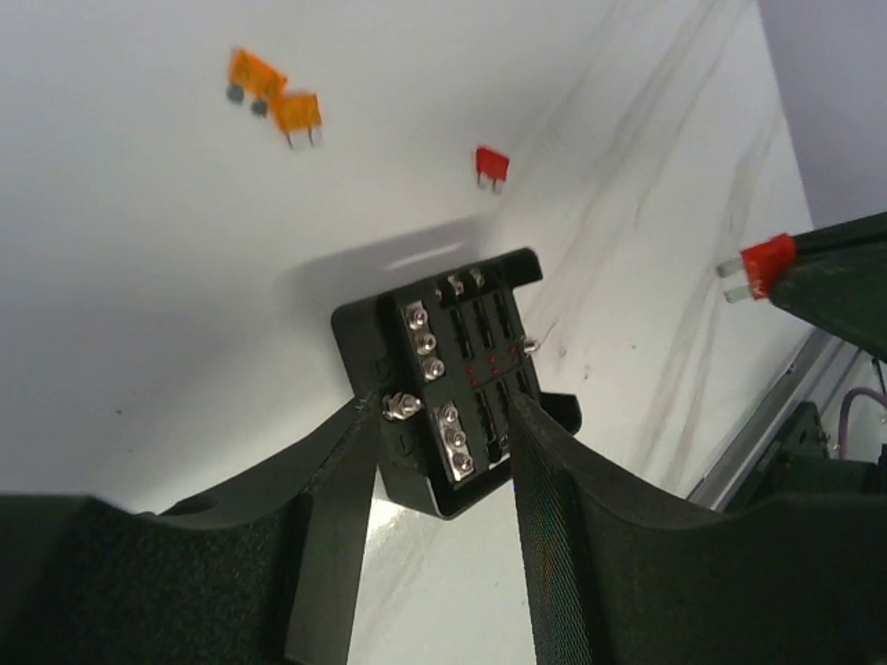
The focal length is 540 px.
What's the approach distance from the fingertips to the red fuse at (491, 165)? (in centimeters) 15.1 cm
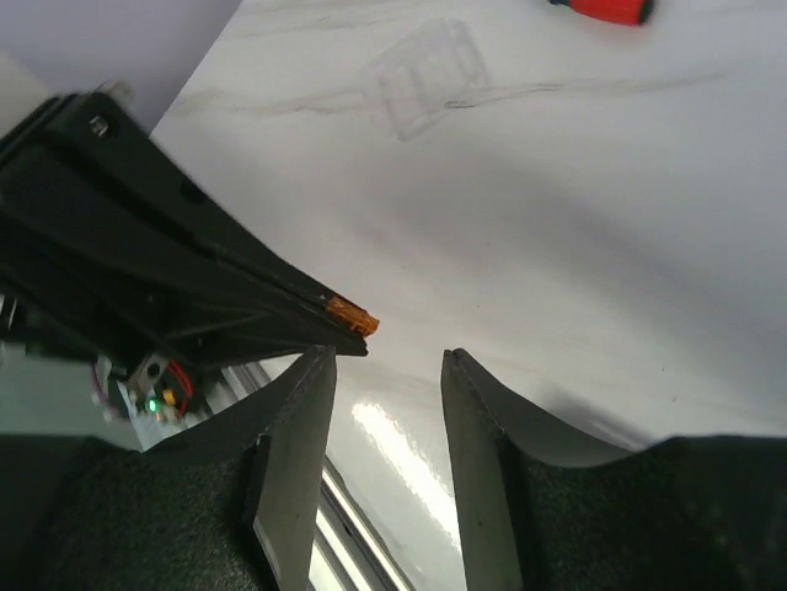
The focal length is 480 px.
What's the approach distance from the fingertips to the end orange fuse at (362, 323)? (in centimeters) 2.4 cm
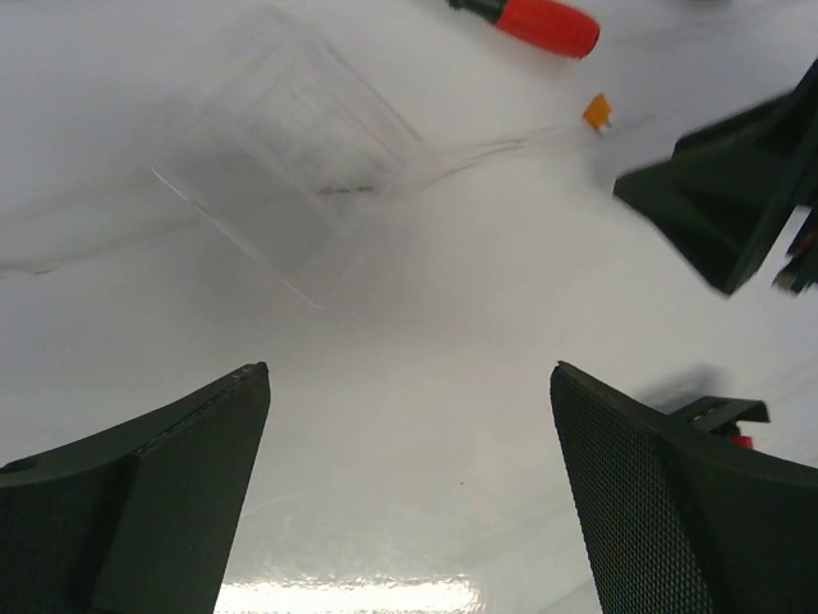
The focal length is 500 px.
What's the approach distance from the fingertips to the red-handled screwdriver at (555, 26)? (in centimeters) 19.1 cm
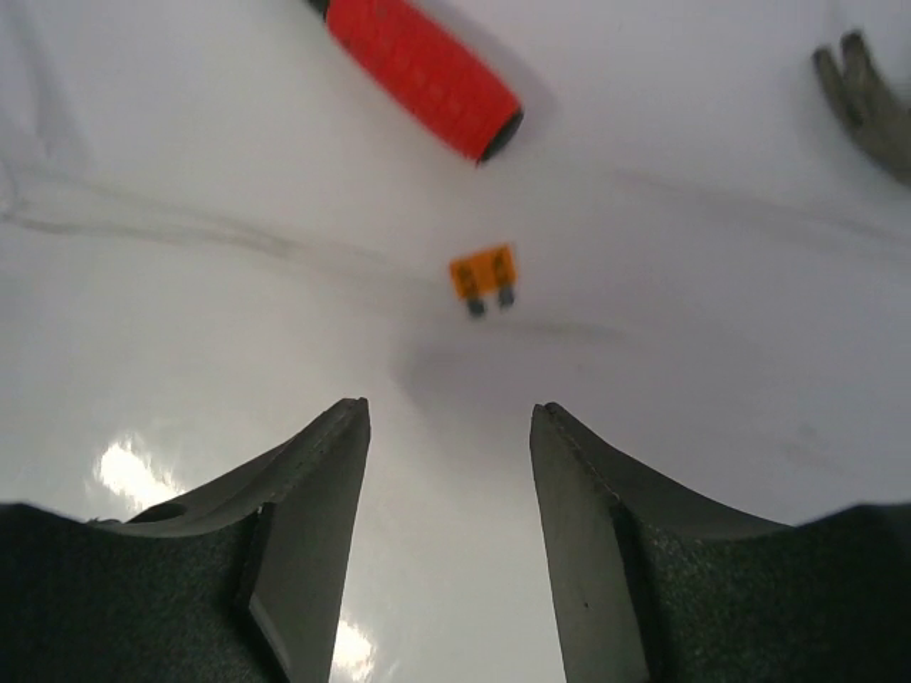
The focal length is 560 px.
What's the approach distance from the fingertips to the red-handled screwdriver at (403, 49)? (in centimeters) 6.7 cm
